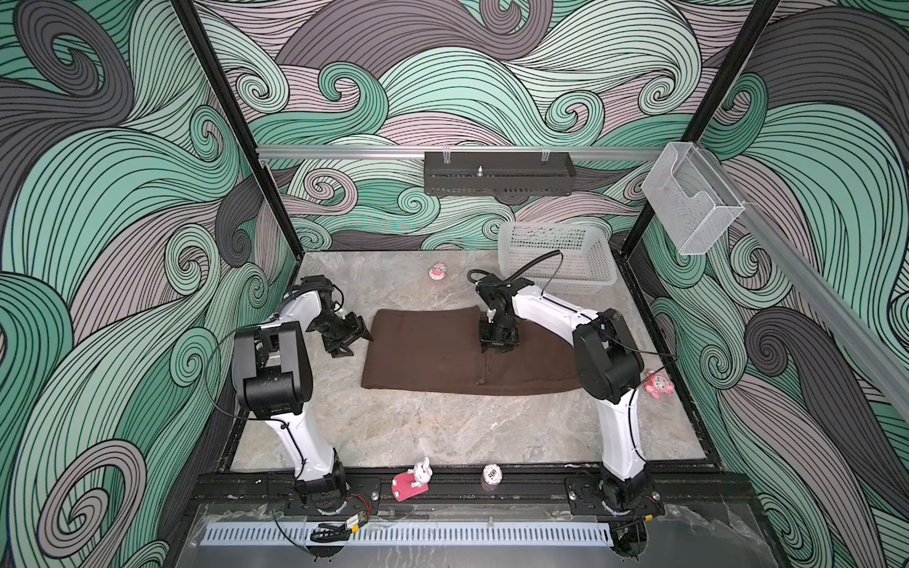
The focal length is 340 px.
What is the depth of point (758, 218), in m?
0.735
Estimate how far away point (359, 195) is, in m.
1.121
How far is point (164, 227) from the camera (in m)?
0.689
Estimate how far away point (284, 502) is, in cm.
73.7
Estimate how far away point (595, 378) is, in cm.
55.4
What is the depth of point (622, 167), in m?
1.047
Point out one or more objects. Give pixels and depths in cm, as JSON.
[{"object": "small pink white cupcake toy", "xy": [438, 272], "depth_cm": 114.7}, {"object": "pink card with bunny figure", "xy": [413, 482], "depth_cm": 72.1}, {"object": "white slotted cable duct", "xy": [511, 533], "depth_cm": 70.9}, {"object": "black front mounting rail", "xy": [691, 489], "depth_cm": 76.7}]
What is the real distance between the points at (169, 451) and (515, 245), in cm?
108.9
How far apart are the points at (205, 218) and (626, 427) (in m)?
0.984
